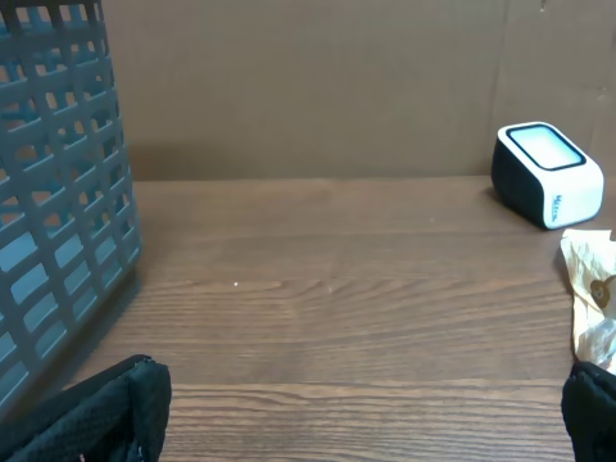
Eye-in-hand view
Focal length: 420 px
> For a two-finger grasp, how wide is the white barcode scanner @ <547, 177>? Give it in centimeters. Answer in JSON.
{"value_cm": 14.2}
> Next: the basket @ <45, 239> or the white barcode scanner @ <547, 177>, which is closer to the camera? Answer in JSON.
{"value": "basket"}
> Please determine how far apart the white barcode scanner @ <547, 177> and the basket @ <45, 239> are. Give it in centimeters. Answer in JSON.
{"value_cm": 45.3}
